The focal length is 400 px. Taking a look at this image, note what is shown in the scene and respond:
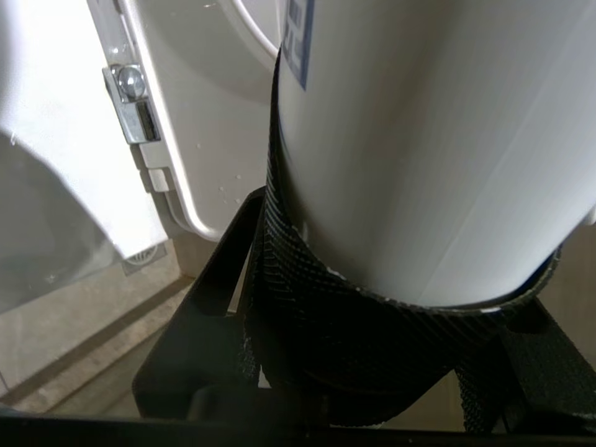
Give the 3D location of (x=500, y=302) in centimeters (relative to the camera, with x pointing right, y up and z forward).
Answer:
(3.6, -1.4, 6.9)

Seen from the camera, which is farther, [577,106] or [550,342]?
[550,342]

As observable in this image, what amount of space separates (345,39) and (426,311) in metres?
0.044

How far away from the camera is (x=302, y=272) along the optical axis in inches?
2.81

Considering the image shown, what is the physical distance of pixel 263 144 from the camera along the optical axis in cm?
28.2

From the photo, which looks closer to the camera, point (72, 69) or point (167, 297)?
point (72, 69)

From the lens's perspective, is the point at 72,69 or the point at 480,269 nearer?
the point at 480,269

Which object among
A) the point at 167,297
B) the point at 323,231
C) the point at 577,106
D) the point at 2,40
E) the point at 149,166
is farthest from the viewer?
the point at 167,297

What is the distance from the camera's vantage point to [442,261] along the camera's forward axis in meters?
0.060

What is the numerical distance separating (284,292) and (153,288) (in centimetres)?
84.0

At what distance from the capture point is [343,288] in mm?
67

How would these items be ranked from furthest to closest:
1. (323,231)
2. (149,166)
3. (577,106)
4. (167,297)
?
(167,297)
(149,166)
(323,231)
(577,106)

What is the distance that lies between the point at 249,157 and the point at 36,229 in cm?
15.2

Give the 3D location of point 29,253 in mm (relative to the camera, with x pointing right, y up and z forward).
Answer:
(-179, -20, 273)

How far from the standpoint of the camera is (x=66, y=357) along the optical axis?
68.9 centimetres

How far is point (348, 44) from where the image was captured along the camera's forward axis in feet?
0.158

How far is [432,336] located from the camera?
0.228ft

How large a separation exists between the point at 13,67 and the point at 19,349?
542 mm

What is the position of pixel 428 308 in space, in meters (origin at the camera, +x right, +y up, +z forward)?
(0.022, -0.014, 0.066)

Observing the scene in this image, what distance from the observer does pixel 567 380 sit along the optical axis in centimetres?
7.0

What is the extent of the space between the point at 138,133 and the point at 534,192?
1.053 feet

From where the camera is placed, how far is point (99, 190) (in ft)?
1.021

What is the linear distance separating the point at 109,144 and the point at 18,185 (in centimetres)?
7.1
